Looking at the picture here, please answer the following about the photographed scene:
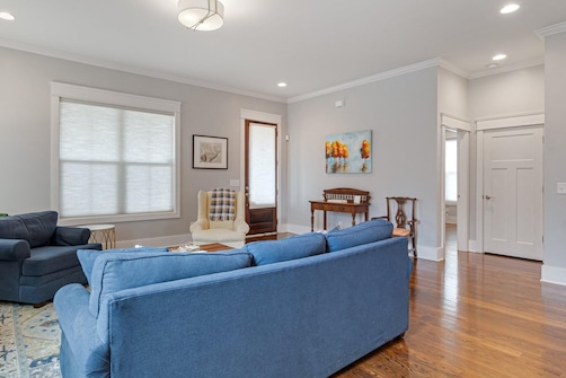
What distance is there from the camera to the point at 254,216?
255 inches

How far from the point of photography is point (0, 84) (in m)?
3.70

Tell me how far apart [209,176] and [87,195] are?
1971 millimetres

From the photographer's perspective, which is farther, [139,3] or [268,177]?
[268,177]

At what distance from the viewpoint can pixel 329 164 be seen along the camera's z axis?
621cm

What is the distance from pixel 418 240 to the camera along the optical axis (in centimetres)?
507

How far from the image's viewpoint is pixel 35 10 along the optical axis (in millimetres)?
3016

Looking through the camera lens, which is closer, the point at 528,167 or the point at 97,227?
the point at 97,227

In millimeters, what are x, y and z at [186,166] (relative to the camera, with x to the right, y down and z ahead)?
(-1633, -386, 5444)

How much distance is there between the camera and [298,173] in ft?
22.6

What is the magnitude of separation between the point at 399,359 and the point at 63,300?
201 centimetres

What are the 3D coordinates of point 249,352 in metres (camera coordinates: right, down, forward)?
(-0.16, 0.74, 1.54)

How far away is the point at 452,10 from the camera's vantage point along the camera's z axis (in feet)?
11.1

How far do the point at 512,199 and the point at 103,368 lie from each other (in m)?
5.75

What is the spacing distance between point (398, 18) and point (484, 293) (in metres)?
2.94

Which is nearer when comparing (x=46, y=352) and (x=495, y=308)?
(x=46, y=352)

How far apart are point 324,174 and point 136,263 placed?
5.27m

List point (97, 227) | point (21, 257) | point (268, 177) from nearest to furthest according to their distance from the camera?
point (21, 257)
point (97, 227)
point (268, 177)

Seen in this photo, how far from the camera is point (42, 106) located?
13.2ft

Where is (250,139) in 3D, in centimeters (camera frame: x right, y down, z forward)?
(-64, -97, 639)

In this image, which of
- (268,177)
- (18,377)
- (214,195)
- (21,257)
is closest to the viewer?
(18,377)

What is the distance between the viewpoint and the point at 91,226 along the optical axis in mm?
4196

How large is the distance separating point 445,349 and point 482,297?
1.37 m
